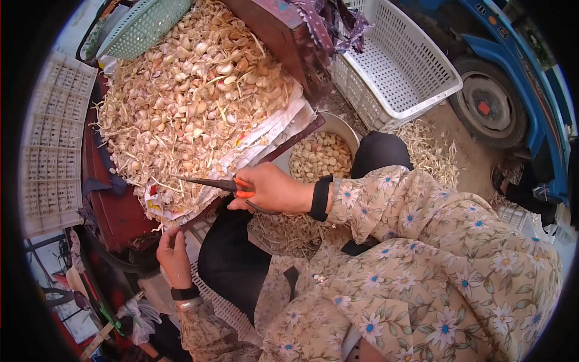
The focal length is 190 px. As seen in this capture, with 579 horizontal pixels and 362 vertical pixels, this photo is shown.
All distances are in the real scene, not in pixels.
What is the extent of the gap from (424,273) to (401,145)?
0.23m

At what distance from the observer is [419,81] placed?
0.61 metres

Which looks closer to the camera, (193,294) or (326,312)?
(326,312)

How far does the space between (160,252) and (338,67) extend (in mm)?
759

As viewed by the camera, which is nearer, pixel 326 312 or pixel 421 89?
pixel 326 312

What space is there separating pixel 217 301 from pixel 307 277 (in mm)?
210

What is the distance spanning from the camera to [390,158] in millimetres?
275

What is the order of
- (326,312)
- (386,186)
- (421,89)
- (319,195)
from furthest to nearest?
(421,89)
(319,195)
(386,186)
(326,312)

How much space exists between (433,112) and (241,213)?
0.98 m

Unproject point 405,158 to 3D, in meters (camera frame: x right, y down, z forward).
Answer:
(0.186, -0.047, 0.289)

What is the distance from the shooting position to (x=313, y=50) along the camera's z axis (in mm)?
182

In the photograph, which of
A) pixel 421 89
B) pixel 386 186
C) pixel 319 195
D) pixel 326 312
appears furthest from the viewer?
pixel 421 89

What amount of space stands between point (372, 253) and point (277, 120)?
11.26 inches

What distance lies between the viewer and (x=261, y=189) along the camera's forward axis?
26.0cm

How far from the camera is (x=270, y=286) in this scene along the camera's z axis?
0.38 meters

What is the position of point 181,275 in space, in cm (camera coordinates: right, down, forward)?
(-21.7, 16.6, 25.6)

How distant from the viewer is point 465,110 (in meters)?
0.59

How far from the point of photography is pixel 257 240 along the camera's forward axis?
2.520 ft

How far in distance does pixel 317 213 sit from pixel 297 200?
3.6 cm

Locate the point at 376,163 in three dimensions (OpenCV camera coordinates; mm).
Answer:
(125, -35, 284)

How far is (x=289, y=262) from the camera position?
410 millimetres

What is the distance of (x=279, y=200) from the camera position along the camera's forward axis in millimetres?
260

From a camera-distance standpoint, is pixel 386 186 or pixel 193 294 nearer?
pixel 386 186
